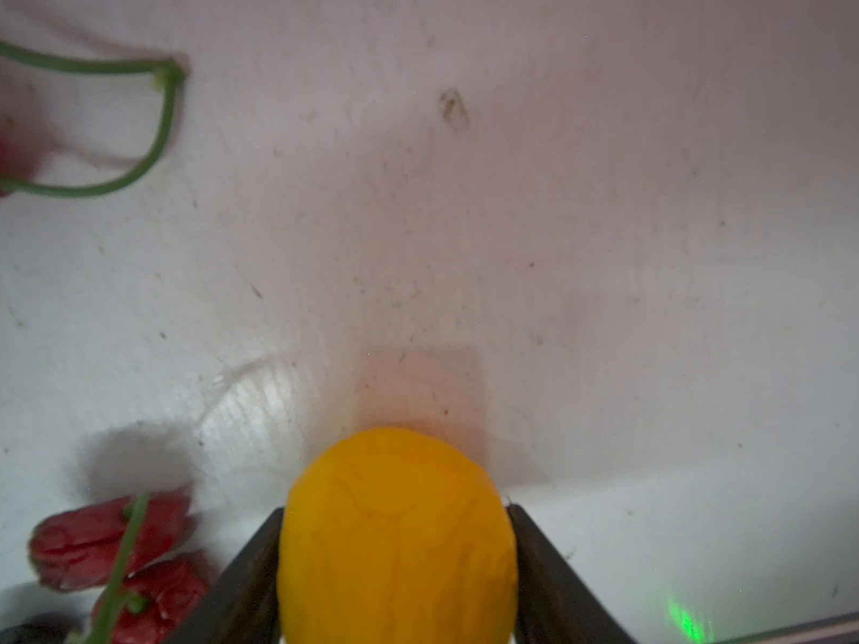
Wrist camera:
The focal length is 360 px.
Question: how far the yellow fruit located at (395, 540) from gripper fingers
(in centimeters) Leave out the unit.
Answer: 2.8

